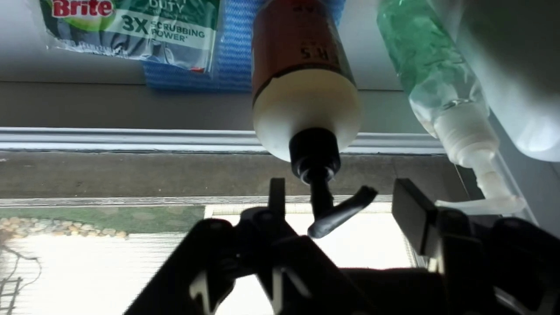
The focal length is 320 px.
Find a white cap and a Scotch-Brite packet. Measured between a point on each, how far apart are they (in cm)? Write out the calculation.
White cap: at (465, 132), depth ≈ 18.4 cm
Scotch-Brite packet: at (160, 31), depth ≈ 23.5 cm
Offset in the image plane ≈ 21.0 cm
Depth offset = 23.5 - 18.4 = 5.1 cm
Distance = √(offset in the image plane² + depth offset²) = √(21.0² + 5.1²) = 21.6 cm
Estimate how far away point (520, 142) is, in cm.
21.1
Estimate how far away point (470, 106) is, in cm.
19.1
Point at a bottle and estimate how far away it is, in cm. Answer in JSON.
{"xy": [440, 83], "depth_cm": 19.6}
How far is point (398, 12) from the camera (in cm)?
23.9
